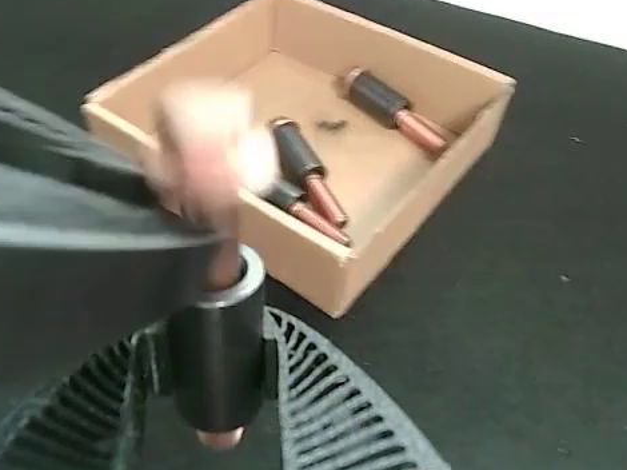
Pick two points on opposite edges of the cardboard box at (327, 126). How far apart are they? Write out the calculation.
Physical size ≈ 16.2 cm
Opposite edges: (204, 28), (433, 210)
Apparent size = √((433 − 204)² + (210 − 28)²) = 293 px
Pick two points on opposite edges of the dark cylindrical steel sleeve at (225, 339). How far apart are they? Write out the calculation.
Physical size ≈ 1.8 cm
Opposite edges: (168, 339), (262, 339)
Apparent size = 262 − 168 = 94 px
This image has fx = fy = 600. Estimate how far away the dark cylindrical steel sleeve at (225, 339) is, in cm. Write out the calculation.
Depth = focal length × physical size ÷ apparent size = 600 × 1.8 ÷ 94 = 11.5 cm
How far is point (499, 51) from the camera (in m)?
0.405
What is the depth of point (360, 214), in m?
0.301
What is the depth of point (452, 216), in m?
0.300
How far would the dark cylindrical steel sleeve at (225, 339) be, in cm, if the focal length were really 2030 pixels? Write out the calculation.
Depth = focal length × physical size ÷ apparent size = 2030 × 1.8 ÷ 94 = 38.9 cm
